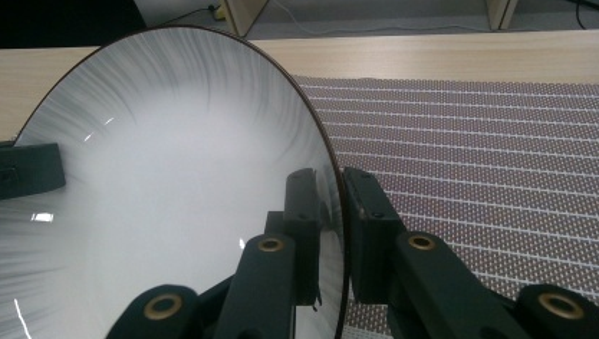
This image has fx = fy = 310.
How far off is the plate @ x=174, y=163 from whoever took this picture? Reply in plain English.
The plate @ x=174, y=163 sits 16.9 cm from the camera.
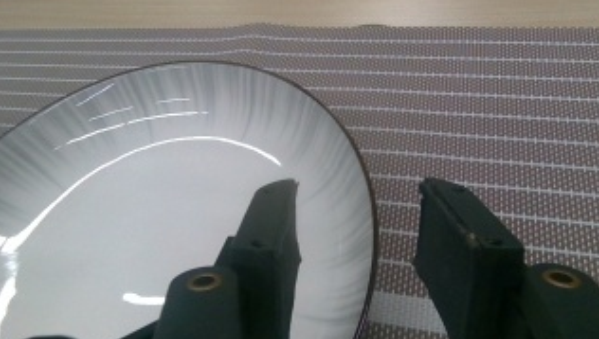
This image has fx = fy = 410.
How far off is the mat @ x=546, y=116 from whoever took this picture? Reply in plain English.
The mat @ x=546, y=116 sits 18.1 cm from the camera.
